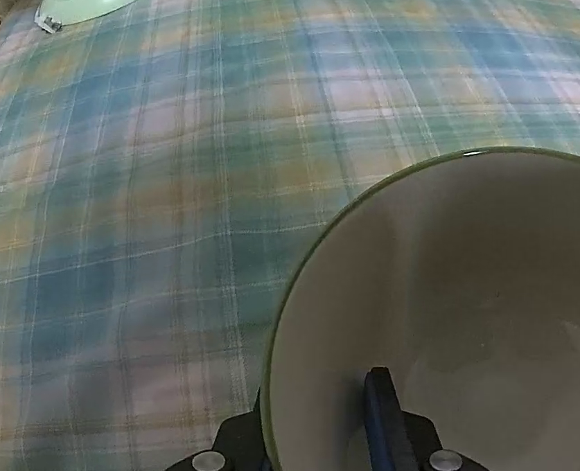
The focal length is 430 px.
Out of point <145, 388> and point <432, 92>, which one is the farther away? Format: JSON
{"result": "point <432, 92>"}
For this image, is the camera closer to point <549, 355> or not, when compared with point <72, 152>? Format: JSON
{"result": true}
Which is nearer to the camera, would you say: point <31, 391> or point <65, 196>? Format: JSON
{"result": "point <31, 391>"}
